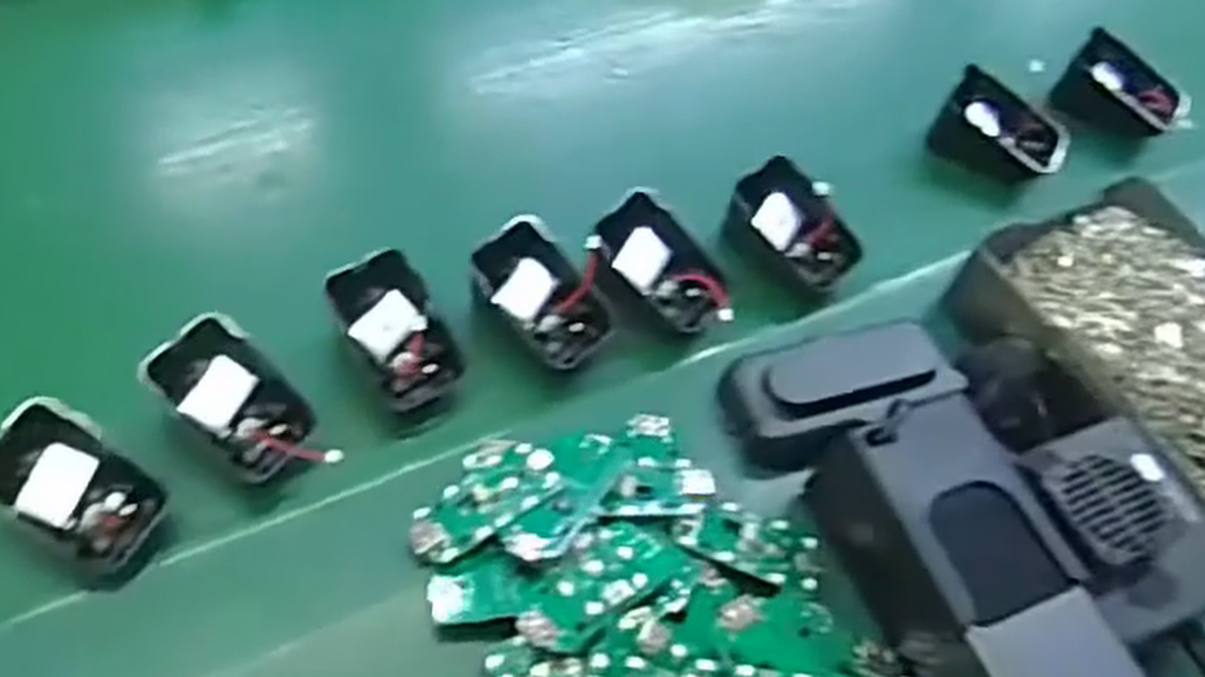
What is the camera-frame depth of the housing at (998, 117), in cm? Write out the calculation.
Edges: (943, 102), (1056, 172)
Actual size across the view ≈ 7.4 cm
Apparent size = √((1056 − 943)² + (172 − 102)²) = 133 px
Focal length ≈ 1090 px
Distance = focal length × actual size ÷ apparent size = 1090 × 7.4 ÷ 133 = 60.6 cm
